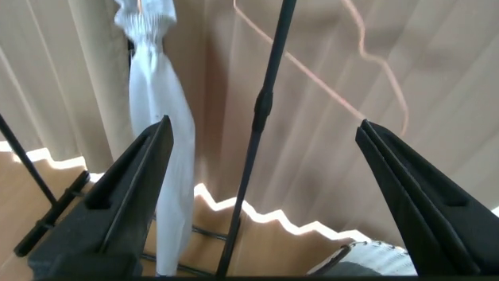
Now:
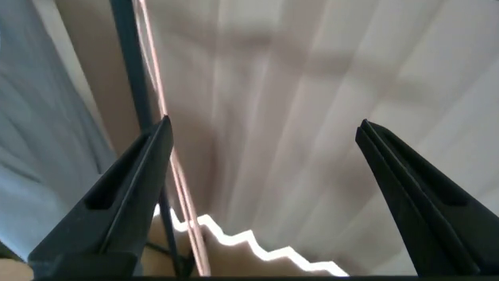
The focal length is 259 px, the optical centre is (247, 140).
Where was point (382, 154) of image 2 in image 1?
on the gripper
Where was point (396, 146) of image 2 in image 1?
on the gripper
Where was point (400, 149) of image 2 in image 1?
on the gripper
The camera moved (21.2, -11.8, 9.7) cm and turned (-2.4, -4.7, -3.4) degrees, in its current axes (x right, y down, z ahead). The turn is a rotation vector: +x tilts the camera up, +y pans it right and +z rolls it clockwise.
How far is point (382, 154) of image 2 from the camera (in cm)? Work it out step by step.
Same point in image 1: it moves with the camera, so can't triangulate
Depth ≈ 12.1 cm
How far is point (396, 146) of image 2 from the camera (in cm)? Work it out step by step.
Same point in image 1: it moves with the camera, so can't triangulate
Depth ≈ 12.0 cm
